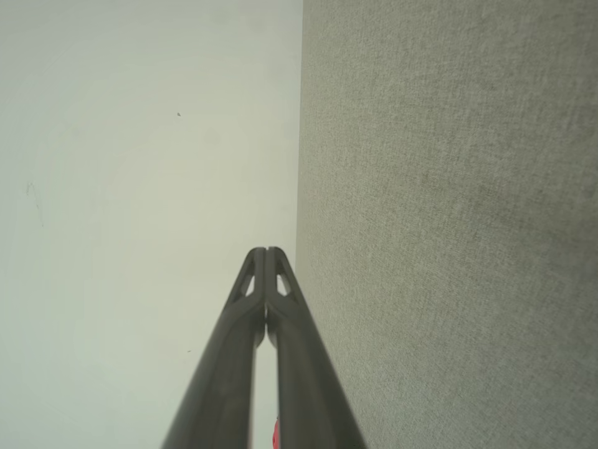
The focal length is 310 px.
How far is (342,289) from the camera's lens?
0.958 ft

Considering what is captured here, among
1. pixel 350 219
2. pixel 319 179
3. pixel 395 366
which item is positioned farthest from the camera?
pixel 319 179

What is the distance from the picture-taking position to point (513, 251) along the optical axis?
0.12 meters

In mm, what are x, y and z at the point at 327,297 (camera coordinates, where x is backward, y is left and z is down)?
(-332, -31, 80)

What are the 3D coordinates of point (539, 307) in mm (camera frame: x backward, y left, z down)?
(-112, -87, 30)

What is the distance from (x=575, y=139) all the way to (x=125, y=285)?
2.321ft

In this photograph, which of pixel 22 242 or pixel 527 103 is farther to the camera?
pixel 22 242

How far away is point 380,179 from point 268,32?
449mm

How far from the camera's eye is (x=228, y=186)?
0.61 metres

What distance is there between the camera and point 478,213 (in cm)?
14.0

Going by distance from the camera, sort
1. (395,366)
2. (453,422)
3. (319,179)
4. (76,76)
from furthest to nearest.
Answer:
(76,76), (319,179), (395,366), (453,422)

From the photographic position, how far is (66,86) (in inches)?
19.86

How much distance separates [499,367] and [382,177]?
0.432 feet

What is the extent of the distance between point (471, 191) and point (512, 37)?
0.06 metres

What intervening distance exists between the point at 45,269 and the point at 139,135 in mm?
343

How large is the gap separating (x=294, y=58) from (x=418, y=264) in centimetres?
49.7

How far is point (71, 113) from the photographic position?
51.8cm

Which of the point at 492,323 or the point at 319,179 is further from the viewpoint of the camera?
the point at 319,179

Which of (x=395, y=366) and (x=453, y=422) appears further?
(x=395, y=366)

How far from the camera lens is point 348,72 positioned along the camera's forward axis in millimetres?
264

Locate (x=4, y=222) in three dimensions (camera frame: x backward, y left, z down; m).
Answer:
(-0.540, 0.565, -0.005)

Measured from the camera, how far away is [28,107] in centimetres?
49.5

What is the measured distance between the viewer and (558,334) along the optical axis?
0.345ft
